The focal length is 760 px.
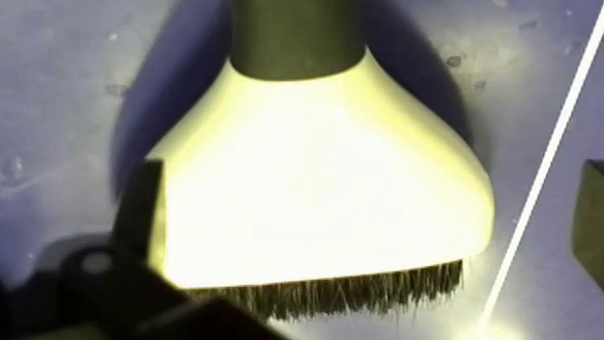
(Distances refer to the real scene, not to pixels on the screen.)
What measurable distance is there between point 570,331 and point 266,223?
24.7 cm

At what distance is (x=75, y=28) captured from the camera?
0.214 m

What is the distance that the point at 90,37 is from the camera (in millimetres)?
218

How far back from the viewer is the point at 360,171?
24.0 cm

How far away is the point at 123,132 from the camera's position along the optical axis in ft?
0.843

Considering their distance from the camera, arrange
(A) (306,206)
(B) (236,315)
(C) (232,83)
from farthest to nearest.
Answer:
(A) (306,206)
(C) (232,83)
(B) (236,315)

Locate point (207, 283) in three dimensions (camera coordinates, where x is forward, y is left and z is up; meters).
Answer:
(0.297, 0.037, -0.044)

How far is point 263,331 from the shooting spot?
95mm

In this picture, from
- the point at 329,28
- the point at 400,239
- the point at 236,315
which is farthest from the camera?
the point at 400,239

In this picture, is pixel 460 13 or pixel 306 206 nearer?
pixel 460 13

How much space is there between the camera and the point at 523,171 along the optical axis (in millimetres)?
306

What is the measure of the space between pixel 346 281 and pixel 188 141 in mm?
120

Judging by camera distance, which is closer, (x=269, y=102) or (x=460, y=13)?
(x=269, y=102)

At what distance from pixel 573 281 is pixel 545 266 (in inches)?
0.96

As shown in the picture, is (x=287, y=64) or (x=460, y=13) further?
(x=460, y=13)

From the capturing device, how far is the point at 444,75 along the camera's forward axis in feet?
0.826

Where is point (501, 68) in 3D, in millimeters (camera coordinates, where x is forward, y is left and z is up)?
(252, -64, 33)

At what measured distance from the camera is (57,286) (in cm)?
11.2

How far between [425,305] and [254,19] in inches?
9.74

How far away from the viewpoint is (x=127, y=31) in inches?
8.60

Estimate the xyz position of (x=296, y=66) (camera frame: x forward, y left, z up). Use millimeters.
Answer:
(193, 1, 26)

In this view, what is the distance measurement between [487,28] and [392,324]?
0.712 ft

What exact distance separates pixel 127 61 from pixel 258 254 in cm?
9.0
